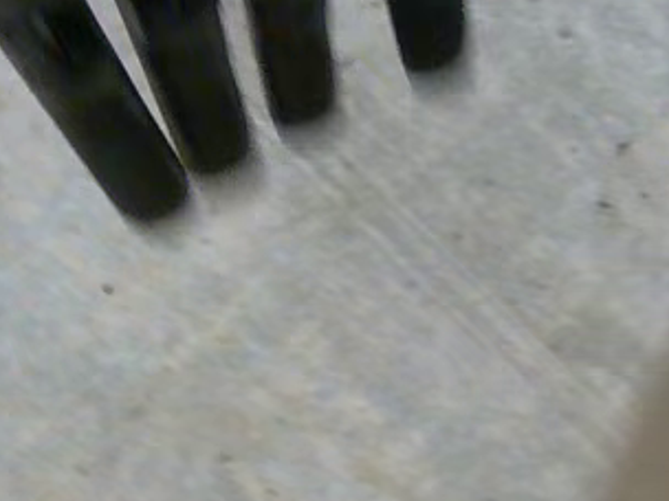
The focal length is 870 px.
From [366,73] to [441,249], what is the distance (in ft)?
0.36

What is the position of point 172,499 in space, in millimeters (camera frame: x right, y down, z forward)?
(-84, 131, 452)

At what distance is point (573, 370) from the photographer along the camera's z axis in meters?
0.49

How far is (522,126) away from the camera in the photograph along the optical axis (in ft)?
1.70

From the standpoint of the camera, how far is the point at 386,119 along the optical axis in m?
0.51

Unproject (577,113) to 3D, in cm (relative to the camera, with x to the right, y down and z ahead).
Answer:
(14.8, -8.4, 52.5)

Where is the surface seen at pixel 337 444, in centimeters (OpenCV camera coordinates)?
(0.2, 10.6, 46.7)

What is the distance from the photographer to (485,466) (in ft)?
1.55

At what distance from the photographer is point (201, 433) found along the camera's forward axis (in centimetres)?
46.1

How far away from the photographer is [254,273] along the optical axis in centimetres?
48.3

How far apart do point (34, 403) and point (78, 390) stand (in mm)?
22

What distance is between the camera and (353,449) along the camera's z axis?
1.532 feet

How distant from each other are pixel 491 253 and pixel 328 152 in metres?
0.11

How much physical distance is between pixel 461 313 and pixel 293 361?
99mm

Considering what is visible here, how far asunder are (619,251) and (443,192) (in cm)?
11.3

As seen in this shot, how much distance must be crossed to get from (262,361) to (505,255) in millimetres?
152

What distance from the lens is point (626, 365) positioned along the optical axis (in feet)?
1.62

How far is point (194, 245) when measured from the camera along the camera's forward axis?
48.3 cm
